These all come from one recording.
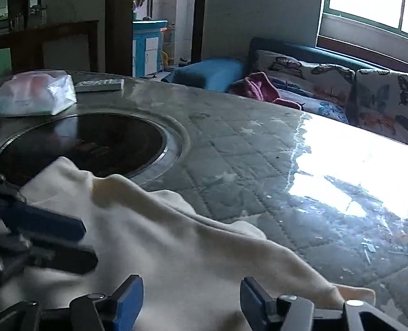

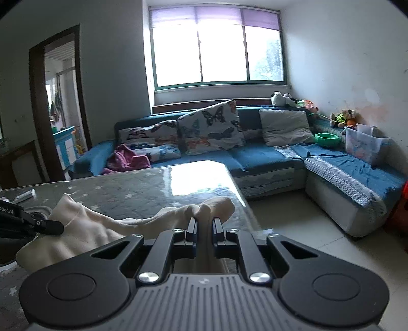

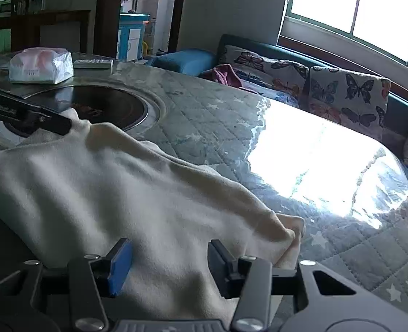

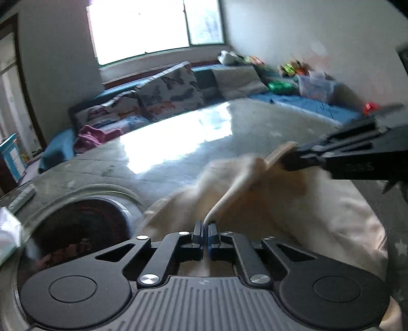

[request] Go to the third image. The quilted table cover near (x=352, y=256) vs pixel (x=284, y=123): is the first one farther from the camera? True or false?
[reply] false
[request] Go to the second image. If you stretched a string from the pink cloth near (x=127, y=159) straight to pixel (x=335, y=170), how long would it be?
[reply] 1.64 m
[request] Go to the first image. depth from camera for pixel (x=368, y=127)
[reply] 1.56 m
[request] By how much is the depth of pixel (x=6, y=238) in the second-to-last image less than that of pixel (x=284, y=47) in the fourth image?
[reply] 1.59 m
